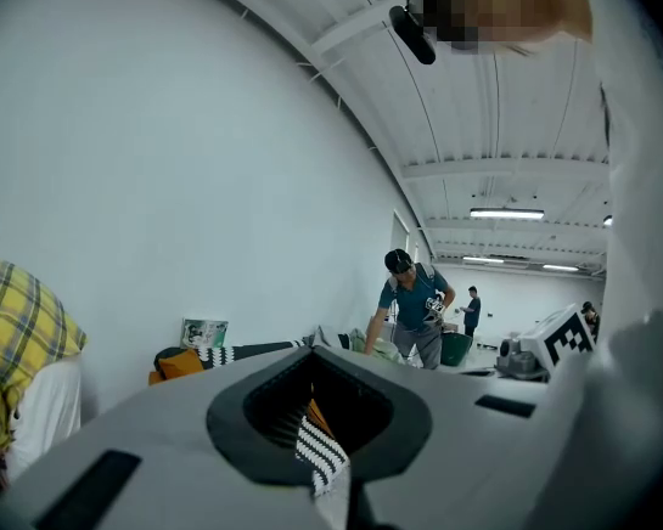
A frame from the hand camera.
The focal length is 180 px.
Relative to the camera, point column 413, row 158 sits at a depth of 2.26 m.
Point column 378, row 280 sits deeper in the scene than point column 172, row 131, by 1.85 m.
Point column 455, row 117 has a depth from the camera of 1.42 m.
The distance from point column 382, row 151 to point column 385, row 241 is 1.15 m.
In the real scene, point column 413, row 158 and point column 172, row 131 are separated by 2.70 m, point to point.
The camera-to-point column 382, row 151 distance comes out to 1.96 m.
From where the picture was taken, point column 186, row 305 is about 0.67 m away.
